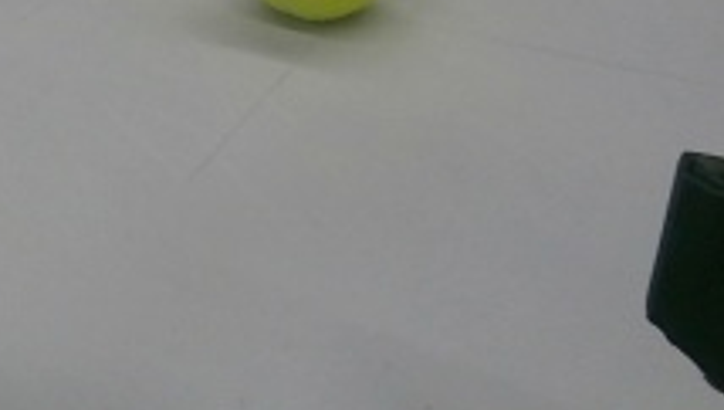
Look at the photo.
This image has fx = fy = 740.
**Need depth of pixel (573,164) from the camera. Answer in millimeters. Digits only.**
246

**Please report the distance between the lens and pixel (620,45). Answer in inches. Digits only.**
12

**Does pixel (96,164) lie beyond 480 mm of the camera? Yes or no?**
No.

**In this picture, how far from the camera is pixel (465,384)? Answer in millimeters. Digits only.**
175

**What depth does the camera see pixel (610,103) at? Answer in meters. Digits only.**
0.28

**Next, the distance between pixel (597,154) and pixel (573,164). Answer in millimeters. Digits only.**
11

